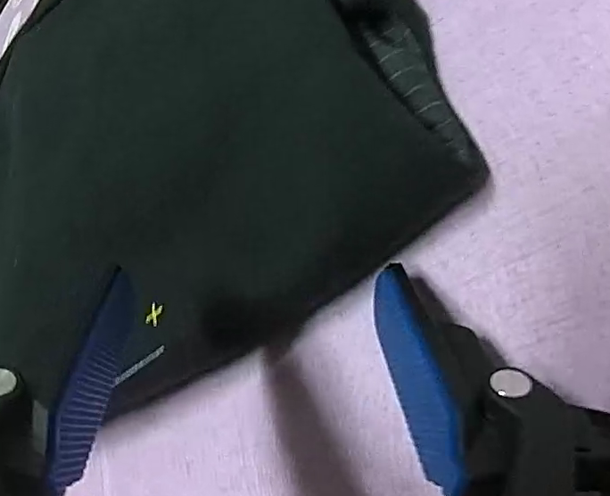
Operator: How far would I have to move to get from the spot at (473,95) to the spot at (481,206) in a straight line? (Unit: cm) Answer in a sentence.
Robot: Measured point to point, the spot at (473,95) and the spot at (481,206) are 2.5 cm apart.
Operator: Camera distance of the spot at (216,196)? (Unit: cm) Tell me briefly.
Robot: The camera depth at the spot at (216,196) is 15.7 cm.
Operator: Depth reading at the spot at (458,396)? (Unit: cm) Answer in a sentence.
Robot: In camera coordinates, the spot at (458,396) has a depth of 8.3 cm.
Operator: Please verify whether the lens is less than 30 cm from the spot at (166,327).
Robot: yes
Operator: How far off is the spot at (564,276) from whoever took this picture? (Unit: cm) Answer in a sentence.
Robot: In camera coordinates, the spot at (564,276) has a depth of 9.4 cm.
